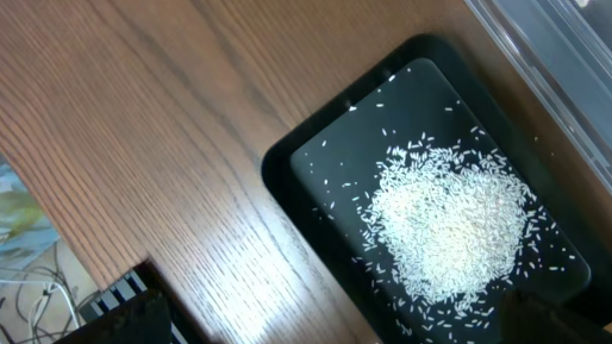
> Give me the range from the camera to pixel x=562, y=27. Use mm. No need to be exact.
309mm or so.
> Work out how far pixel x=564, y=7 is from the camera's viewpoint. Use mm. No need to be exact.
That's 307mm.
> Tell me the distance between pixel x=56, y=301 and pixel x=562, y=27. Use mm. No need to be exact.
About 1522mm, straight-line.
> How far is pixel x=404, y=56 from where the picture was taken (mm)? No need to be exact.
Roughly 332mm.
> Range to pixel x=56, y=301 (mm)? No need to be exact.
1298mm from the camera.
